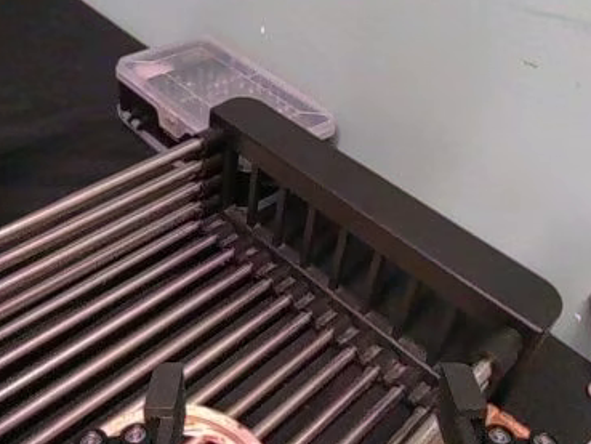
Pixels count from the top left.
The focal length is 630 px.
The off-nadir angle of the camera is 49 degrees.
